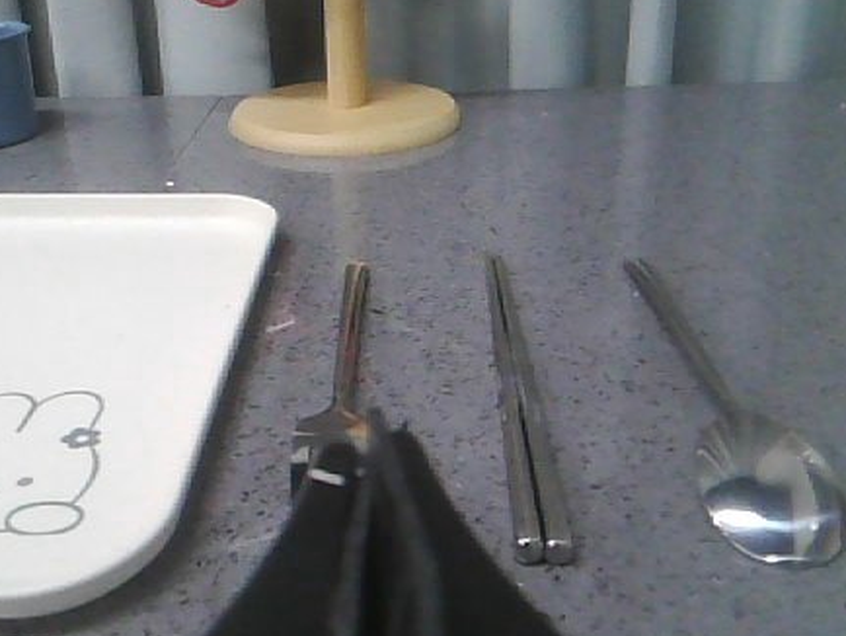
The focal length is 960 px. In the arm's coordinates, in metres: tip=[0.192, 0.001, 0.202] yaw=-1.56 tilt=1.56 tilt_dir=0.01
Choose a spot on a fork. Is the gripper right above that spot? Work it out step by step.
Fork: at (346, 332)
Spot straight below the gripper: below the image
Gap right in the image ≈ -0.013 m
Gap up in the image ≈ 0.225 m
Image right, in the arm's axes = (cos(yaw), sin(yaw)) = (cos(-1.56), sin(-1.56)) = (0.011, -1.000)
Image up, in the arm's axes = (-sin(yaw), cos(yaw)) = (1.000, 0.011)
Move = gap right * image right + gap up * image up = -0.013 * (0.011, -1.000) + 0.225 * (1.000, 0.011) = (0.225, 0.015) m
Target = tip + move = (0.192, 0.001) + (0.225, 0.015) = (0.417, 0.016) m
Length of the move = sqrt(0.225^2 + 0.015^2) = 0.225 m
Lined up (within 0.02 m)? 0.225 >= 0.02, so no
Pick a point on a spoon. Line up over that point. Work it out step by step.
Spoon: at (755, 486)
Spot straight below the gripper: below the image
Gap right in the image ≈ 0.101 m
Gap up in the image ≈ 0.129 m
Image right, in the arm's axes = (cos(yaw), sin(yaw)) = (cos(-1.56), sin(-1.56)) = (0.011, -1.000)
Image up, in the arm's axes = (-sin(yaw), cos(yaw)) = (1.000, 0.011)
Move = gap right * image right + gap up * image up = 0.101 * (0.011, -1.000) + 0.129 * (1.000, 0.011) = (0.130, -0.100) m
Target = tip + move = (0.192, 0.001) + (0.130, -0.100) = (0.322, -0.099) m
Length of the move = sqrt(0.130^2 + (-0.100)^2) = 0.164 m
Lined up already (within 0.02 m)? 0.164 >= 0.02, so no
